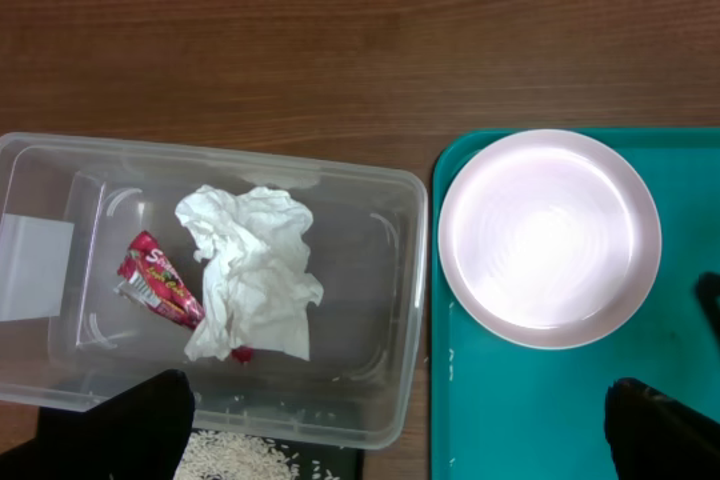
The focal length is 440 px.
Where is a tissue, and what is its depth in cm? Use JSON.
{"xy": [247, 227], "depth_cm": 35.0}
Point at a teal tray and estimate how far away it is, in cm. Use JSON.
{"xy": [520, 395], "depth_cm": 37.3}
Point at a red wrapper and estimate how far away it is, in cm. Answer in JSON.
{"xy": [152, 287], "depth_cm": 35.2}
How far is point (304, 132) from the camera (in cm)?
40.7
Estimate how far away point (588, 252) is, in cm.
38.0
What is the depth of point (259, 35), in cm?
41.9
